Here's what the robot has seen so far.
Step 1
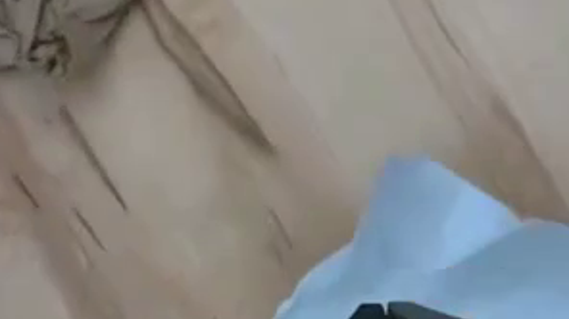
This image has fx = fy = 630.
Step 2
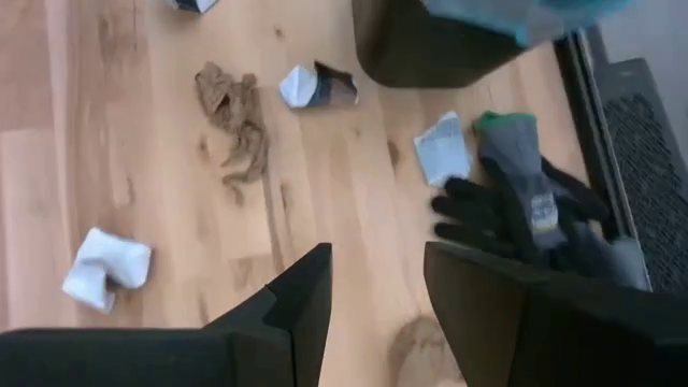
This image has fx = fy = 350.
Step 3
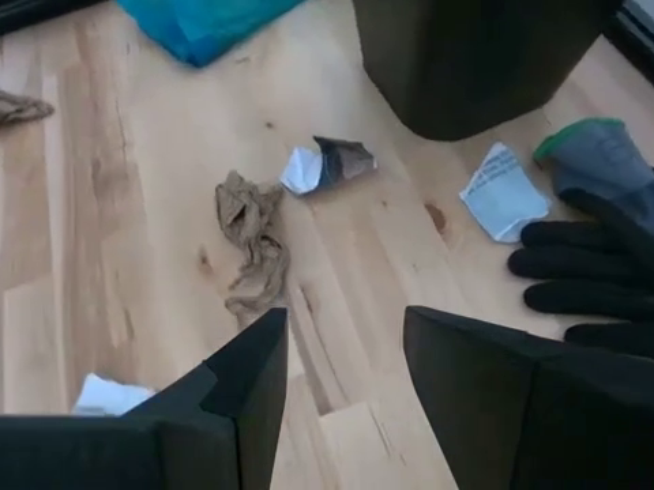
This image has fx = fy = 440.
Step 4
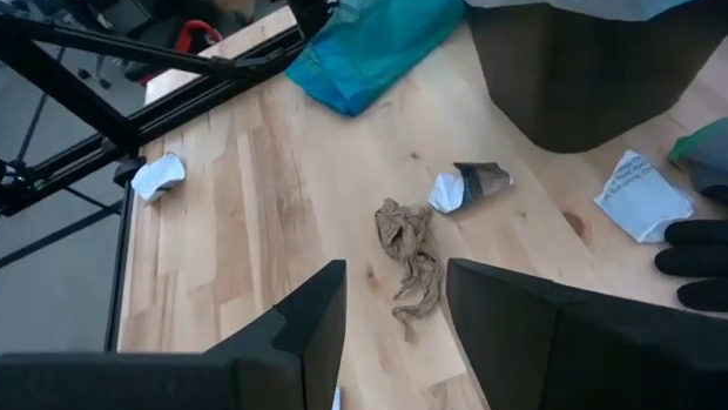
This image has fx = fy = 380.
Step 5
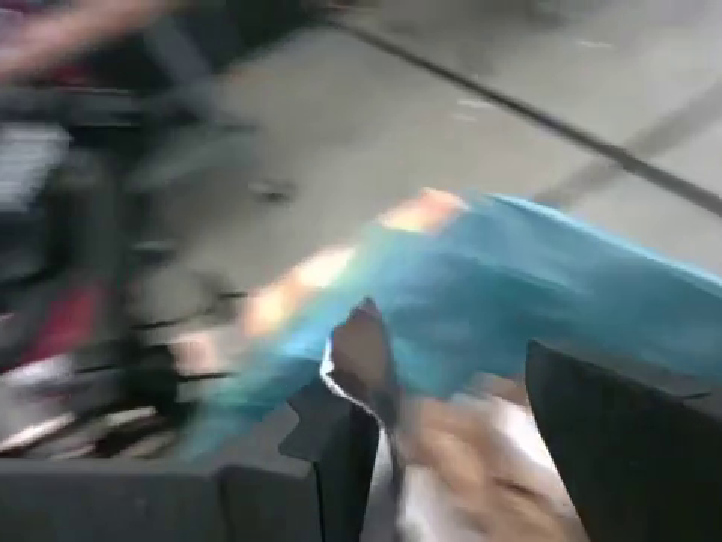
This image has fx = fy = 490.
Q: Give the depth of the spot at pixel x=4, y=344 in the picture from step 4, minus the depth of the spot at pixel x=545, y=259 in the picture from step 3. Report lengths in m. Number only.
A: 1.378
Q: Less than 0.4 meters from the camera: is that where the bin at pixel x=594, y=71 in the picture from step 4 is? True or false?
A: true
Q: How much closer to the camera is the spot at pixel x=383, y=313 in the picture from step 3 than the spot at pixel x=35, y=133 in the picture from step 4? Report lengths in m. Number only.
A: 2.349
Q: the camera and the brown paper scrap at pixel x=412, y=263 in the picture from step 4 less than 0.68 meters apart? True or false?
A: true
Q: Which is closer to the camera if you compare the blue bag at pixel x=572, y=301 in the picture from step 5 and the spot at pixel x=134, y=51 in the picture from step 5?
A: blue bag at pixel x=572, y=301 in the picture from step 5
